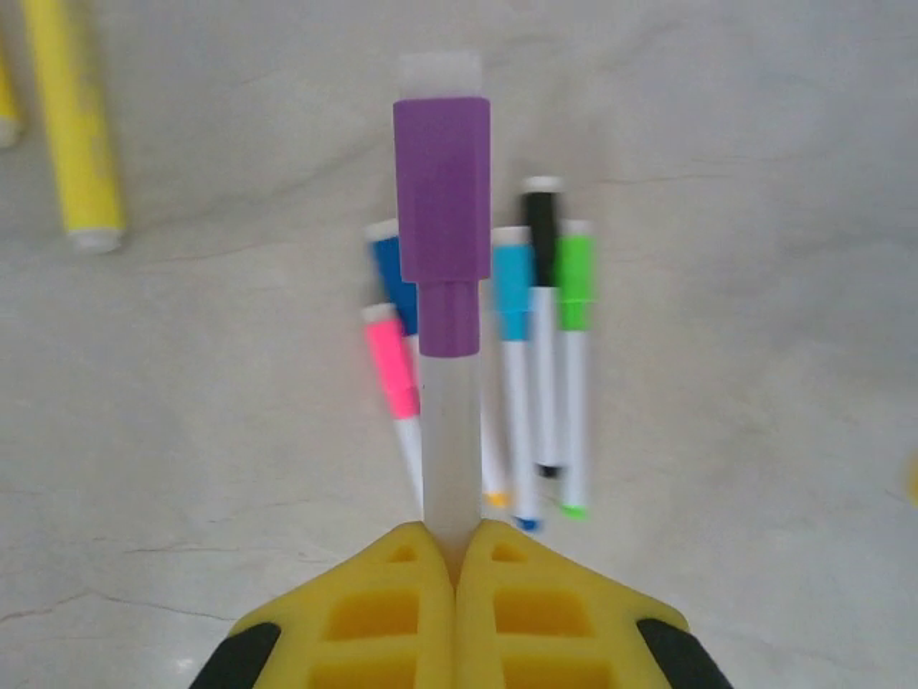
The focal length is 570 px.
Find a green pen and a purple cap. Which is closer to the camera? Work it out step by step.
Green pen: at (575, 244), depth ≈ 21.0 cm
Purple cap: at (441, 132), depth ≈ 6.9 cm
Depths: 6.9 < 21.0
Closer: purple cap
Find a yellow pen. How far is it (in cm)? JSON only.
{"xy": [65, 65], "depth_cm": 16.8}
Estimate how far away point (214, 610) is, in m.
0.194
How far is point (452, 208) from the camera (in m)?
0.072
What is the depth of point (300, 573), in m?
0.201
